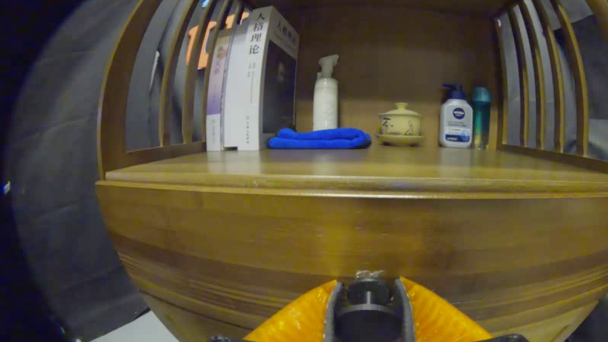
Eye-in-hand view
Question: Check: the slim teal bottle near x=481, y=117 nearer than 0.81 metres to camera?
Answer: yep

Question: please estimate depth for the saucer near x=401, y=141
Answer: Along the camera's viewing axis, the saucer near x=401, y=141 is 0.376 metres out.

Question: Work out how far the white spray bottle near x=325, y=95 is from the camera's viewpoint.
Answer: Looking through the camera, the white spray bottle near x=325, y=95 is about 0.425 metres away.

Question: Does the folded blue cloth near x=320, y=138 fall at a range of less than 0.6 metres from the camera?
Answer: yep

